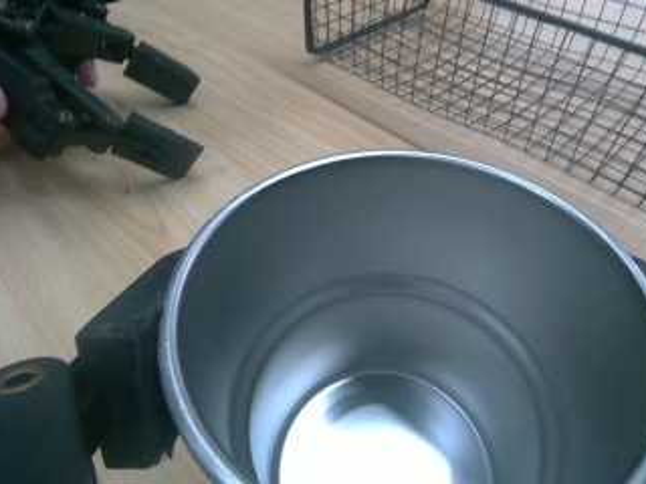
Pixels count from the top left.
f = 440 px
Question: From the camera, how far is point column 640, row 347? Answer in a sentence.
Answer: It's 68 mm away.

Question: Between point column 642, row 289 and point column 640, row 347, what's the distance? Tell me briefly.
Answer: Roughly 10 mm in a straight line.

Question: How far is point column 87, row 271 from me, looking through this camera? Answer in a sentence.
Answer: I'd say 212 mm.

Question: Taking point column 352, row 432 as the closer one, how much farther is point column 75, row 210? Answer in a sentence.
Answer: Point column 75, row 210 sits 125 mm further back.

